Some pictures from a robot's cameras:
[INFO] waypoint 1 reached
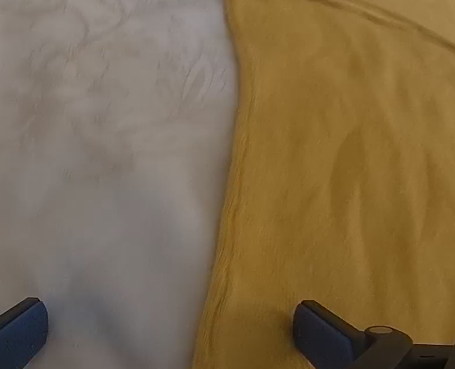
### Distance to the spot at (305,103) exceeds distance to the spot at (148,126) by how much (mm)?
28

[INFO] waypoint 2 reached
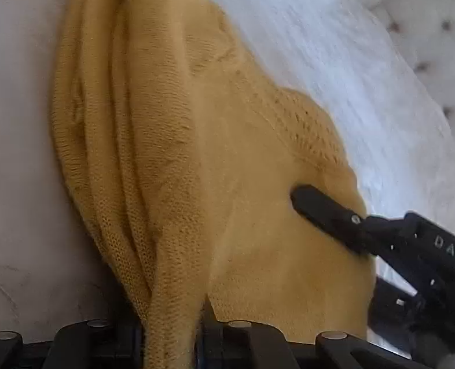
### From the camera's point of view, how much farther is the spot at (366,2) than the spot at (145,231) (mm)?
1165

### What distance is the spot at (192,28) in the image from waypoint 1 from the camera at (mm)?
222

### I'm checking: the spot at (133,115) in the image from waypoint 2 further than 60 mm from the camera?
yes

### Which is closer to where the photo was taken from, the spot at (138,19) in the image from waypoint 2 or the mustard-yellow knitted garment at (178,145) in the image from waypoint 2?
mustard-yellow knitted garment at (178,145) in the image from waypoint 2

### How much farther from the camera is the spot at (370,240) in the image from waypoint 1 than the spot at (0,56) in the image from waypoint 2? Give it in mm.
52

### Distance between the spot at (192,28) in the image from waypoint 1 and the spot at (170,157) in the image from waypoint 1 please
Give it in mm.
90

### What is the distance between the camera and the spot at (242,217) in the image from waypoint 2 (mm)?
176

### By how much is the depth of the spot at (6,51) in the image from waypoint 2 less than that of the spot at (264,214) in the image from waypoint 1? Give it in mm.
43

